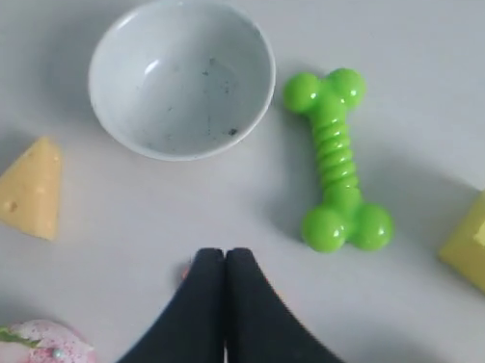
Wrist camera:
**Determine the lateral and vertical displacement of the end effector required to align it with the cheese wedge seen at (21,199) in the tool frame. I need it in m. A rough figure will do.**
left 0.13 m / down 0.07 m

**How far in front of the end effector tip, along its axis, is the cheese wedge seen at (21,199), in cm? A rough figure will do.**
around 19 cm

